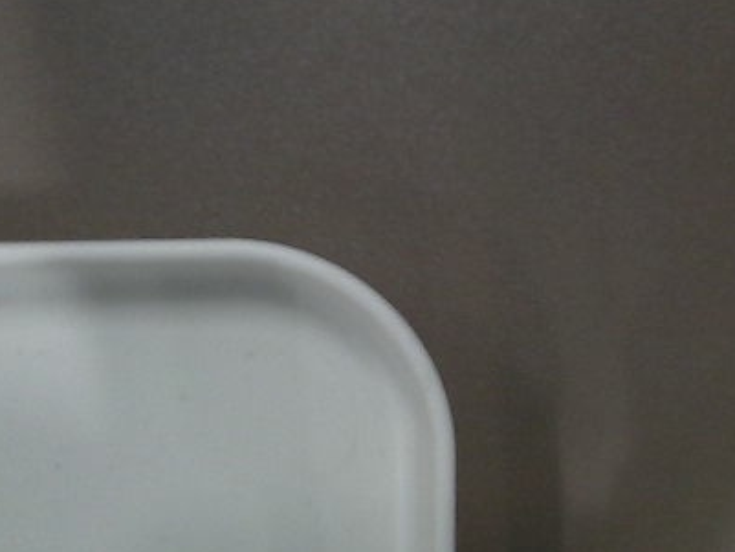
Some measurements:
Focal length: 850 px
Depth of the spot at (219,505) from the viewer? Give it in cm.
14.4 cm from the camera.
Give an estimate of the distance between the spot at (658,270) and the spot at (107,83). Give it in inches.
I'd say 3.8 in.
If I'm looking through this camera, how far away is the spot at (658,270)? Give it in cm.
Somewhere near 14.5 cm.
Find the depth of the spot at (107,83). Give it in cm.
14.1 cm or so.
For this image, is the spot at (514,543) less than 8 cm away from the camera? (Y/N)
N.
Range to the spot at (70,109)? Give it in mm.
Its depth is about 141 mm.
